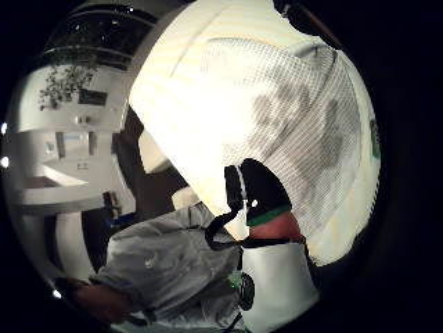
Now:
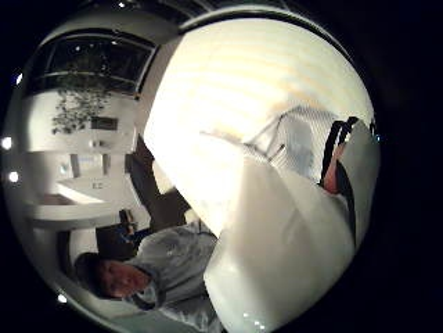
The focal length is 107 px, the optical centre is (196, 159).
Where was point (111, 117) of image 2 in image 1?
[100, 91]
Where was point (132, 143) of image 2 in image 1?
[120, 120]
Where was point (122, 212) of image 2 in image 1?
[106, 195]
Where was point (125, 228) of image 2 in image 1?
[109, 212]
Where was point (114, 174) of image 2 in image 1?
[100, 153]
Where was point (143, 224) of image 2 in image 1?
[128, 208]
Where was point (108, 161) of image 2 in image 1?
[95, 140]
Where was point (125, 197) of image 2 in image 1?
[110, 179]
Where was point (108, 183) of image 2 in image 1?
[94, 164]
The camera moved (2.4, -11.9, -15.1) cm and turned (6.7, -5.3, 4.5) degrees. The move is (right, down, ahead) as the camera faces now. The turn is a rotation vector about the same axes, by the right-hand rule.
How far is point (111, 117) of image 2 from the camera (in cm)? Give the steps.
In image 1: (100, 91)
Lens distortion: too large to triangulate
Depth by eye ~ 222.2 cm
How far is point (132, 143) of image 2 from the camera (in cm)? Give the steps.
In image 1: (120, 120)
Lens distortion: too large to triangulate
Depth by eye ~ 305.3 cm
